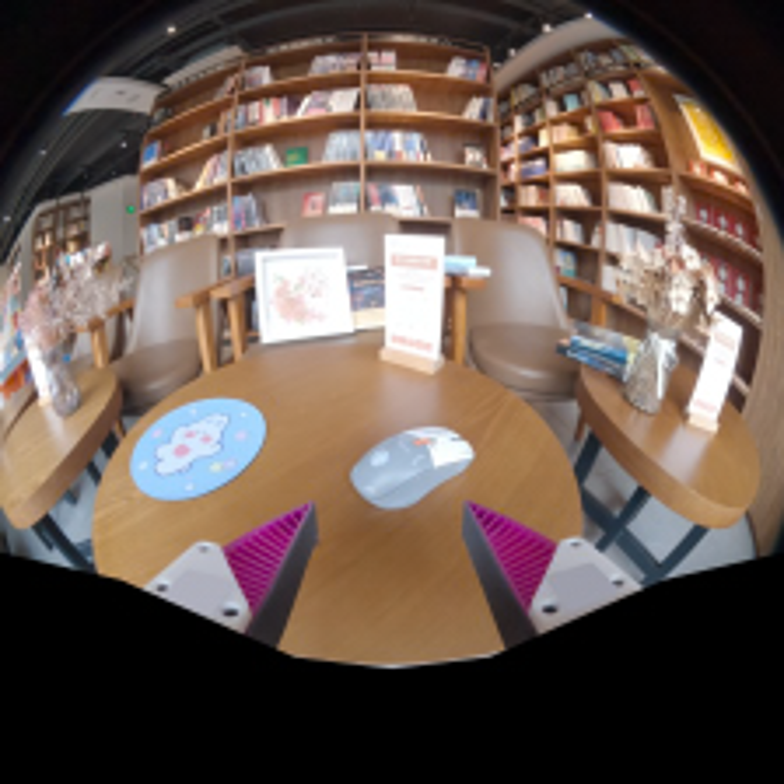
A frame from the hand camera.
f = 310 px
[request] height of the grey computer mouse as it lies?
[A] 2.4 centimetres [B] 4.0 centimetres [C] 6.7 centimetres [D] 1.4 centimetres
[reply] [B]
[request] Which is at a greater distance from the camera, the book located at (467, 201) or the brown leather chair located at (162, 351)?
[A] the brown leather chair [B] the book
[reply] [B]
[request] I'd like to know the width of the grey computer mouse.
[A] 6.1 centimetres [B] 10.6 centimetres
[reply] [A]
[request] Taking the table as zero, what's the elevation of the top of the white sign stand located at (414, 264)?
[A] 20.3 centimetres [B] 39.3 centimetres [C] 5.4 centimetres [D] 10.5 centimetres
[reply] [A]
